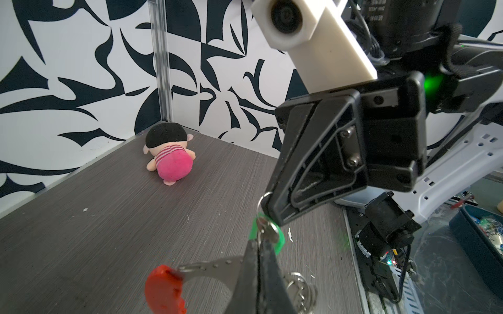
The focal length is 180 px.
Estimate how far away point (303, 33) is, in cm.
10.1
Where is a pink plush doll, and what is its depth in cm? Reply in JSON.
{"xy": [166, 139], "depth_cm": 50.3}
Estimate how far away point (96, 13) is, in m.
0.431
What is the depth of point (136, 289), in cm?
29.7
